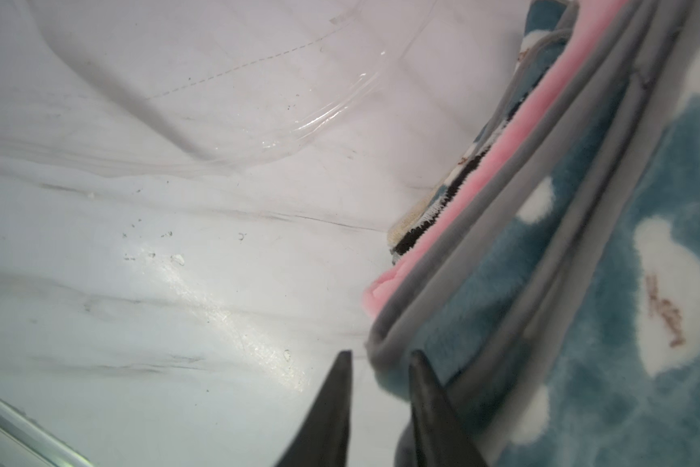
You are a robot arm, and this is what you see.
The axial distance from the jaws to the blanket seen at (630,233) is 2.8 centimetres.
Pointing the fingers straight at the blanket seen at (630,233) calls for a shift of 9.5 centimetres right and 3.5 centimetres up.
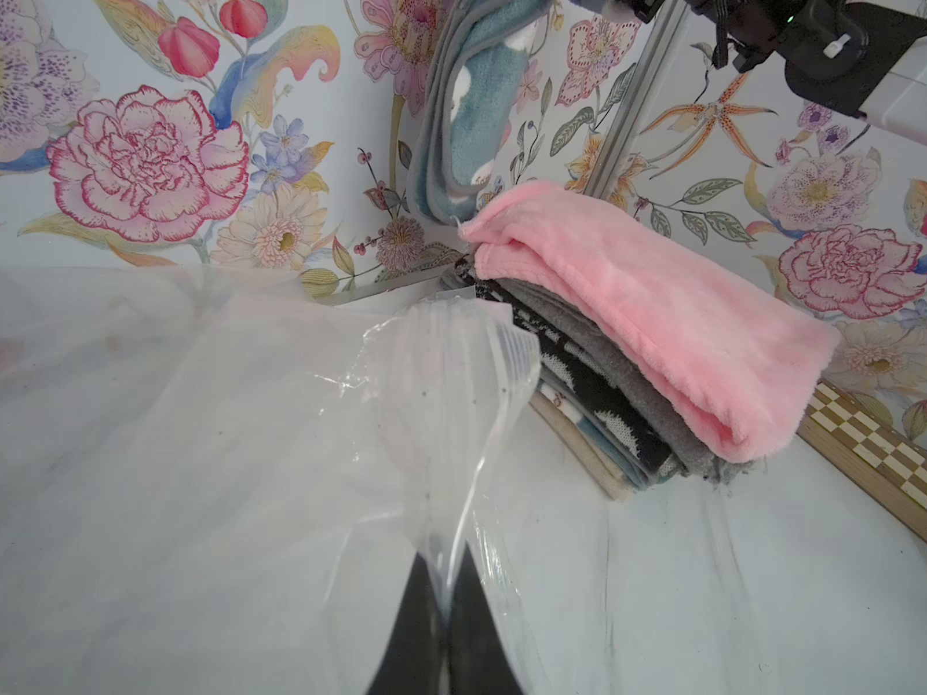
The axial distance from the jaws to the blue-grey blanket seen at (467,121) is 31.9 centimetres.
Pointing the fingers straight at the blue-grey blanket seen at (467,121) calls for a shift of 1.7 centimetres right and 9.3 centimetres up.
